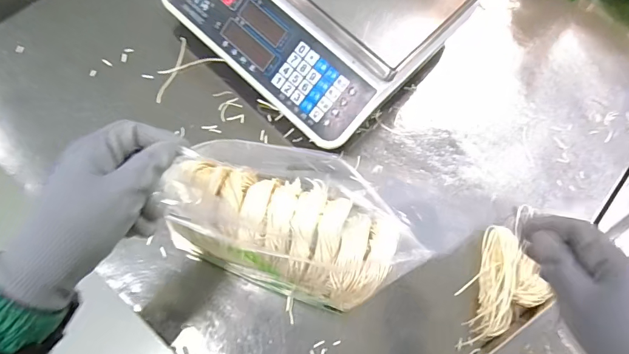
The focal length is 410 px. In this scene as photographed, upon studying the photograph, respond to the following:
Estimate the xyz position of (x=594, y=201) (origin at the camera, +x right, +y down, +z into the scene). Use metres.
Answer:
(0.397, 0.034, 0.579)

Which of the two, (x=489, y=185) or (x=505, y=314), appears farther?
(x=489, y=185)

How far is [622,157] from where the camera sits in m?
0.607

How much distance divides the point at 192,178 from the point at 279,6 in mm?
264

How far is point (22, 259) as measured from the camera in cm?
23.8

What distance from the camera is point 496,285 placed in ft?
1.674

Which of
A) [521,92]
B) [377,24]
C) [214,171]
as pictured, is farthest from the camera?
[521,92]

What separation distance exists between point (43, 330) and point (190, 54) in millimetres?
436

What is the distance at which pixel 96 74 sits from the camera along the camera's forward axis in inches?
22.09

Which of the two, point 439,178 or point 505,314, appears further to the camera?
point 439,178

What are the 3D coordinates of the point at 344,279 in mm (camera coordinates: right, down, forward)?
(29, 100, 399)

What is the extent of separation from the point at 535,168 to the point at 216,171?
46.1cm

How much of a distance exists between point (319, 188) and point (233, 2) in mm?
295

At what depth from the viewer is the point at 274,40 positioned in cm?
53.1

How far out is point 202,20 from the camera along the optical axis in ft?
1.805

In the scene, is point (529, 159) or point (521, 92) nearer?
point (529, 159)

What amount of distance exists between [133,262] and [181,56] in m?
0.294

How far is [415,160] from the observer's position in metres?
0.580

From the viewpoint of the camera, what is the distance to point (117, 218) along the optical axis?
0.260m

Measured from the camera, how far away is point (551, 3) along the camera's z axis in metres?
0.733

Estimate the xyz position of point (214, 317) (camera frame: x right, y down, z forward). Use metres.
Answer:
(-0.119, 0.167, 0.489)

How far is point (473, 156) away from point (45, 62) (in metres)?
0.606

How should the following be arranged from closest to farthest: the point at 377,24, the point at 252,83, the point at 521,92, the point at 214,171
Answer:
the point at 214,171 < the point at 377,24 < the point at 252,83 < the point at 521,92
